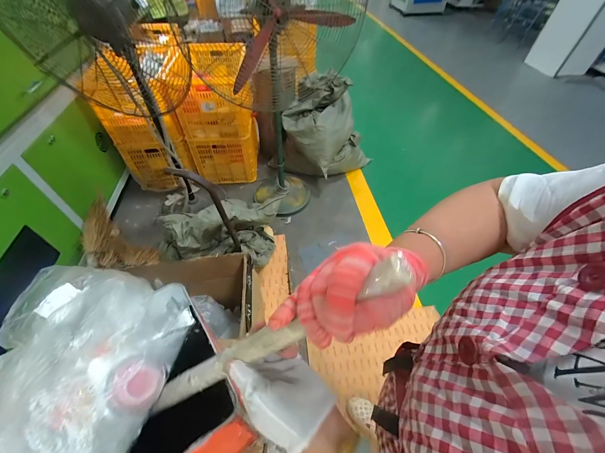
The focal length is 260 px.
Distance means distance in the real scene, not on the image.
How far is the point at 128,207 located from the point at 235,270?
1258 millimetres

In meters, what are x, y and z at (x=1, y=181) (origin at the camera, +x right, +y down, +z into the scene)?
(-1.174, -0.175, 1.017)

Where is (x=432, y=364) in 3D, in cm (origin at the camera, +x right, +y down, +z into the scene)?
(13.1, 13.9, 26.2)

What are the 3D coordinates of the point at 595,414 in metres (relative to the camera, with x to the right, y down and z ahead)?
(0.189, 0.121, 0.168)

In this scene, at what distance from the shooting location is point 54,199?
1.232 m

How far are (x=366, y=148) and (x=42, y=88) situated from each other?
1.877m

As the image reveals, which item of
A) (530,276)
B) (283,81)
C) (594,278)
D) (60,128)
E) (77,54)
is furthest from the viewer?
(283,81)

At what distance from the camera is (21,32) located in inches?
37.28

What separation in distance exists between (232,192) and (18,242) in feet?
3.676

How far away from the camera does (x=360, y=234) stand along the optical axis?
5.486 ft

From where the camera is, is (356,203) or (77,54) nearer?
(77,54)

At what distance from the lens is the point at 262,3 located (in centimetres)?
94.8

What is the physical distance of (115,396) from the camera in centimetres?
29.2

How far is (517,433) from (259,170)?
2.041m

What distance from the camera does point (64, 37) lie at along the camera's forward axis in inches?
37.42

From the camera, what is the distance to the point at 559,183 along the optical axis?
268 mm

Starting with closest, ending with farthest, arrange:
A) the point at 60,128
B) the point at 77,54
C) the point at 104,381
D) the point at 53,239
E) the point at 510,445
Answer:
the point at 510,445 → the point at 104,381 → the point at 77,54 → the point at 53,239 → the point at 60,128

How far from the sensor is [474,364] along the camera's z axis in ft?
0.717

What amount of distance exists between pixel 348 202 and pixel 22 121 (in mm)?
1730

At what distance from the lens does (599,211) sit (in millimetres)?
221

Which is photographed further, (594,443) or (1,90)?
(1,90)

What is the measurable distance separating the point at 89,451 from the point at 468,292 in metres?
0.427

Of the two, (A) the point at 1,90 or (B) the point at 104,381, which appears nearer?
(B) the point at 104,381
